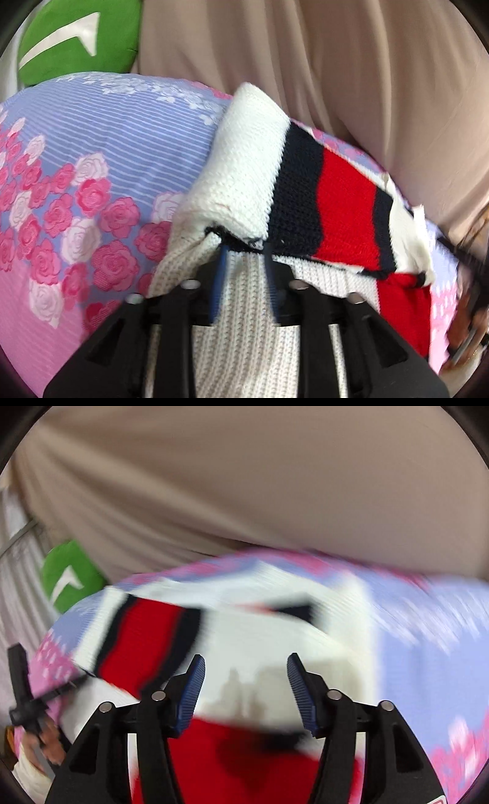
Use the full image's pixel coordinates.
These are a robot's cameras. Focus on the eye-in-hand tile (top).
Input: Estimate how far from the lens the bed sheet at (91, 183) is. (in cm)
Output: 11.4 centimetres or so.
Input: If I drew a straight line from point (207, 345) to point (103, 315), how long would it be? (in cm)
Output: Roughly 6.8 centimetres.
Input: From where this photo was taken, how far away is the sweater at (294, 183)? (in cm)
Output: That's 16.9 centimetres.
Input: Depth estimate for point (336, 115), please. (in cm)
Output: Maybe 32.9 centimetres.
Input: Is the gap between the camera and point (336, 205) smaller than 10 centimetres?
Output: No.
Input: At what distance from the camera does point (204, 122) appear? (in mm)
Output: That's 196 millimetres.
